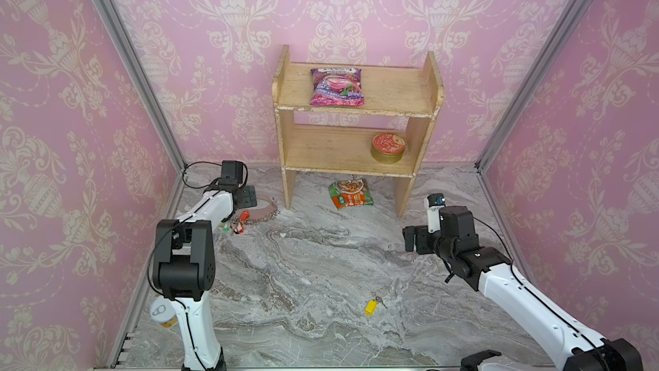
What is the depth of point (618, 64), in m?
0.72
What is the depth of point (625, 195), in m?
0.69
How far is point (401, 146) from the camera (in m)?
0.94
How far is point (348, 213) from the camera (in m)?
1.09
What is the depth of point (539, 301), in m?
0.49
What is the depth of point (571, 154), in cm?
85.0
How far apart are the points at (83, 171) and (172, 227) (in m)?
0.37
